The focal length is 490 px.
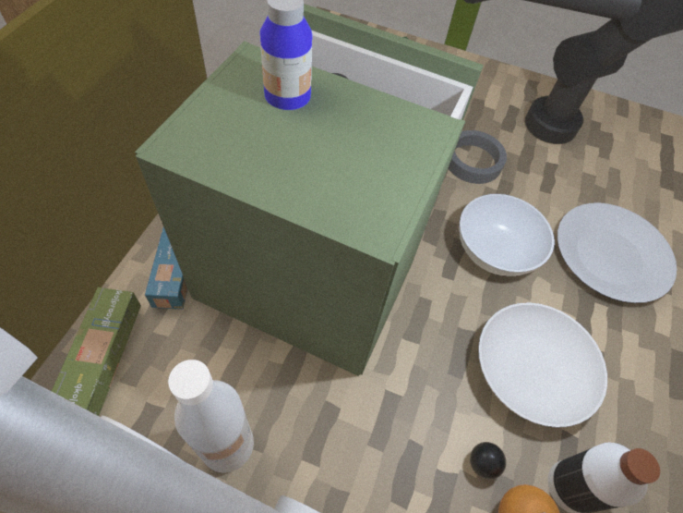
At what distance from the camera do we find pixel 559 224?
774 mm

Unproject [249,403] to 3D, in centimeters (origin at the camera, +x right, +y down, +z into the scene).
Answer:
(-11.0, 17.7, 58.9)

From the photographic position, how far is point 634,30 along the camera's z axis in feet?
2.14

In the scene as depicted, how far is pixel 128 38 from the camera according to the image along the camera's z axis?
1.01 meters

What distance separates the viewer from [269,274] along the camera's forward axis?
19.71 inches

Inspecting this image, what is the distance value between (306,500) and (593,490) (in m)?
0.29

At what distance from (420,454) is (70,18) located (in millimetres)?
900

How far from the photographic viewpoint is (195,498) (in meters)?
0.33

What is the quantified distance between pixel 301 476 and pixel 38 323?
786 mm

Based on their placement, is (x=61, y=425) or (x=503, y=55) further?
(x=503, y=55)

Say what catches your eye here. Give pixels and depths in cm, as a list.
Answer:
- bowl (505, 235): 74.8 cm
- box (98, 348): 57.2 cm
- ball (487, 460): 53.6 cm

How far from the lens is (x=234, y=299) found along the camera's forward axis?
1.953ft

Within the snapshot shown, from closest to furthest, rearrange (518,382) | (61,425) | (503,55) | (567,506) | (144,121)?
(61,425) < (567,506) < (518,382) < (144,121) < (503,55)

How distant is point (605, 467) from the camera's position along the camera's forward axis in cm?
47.1

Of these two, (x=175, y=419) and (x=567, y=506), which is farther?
(x=567, y=506)

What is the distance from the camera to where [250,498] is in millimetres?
395

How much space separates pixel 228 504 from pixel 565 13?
2631 millimetres

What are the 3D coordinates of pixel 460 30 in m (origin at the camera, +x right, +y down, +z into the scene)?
(0.452, -0.861, 1.871)
